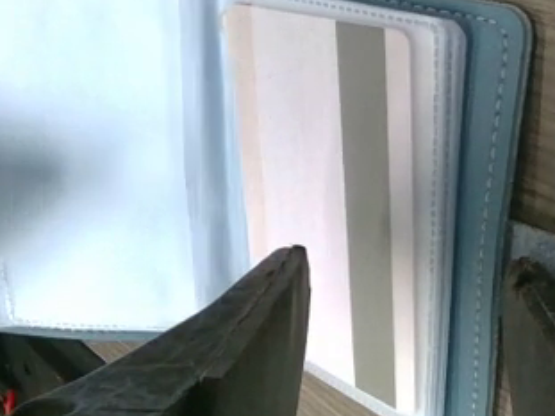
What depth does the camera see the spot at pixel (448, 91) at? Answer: 136 millimeters
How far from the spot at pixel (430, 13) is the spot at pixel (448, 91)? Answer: 15 millimeters
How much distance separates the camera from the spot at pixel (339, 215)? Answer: 166 millimeters
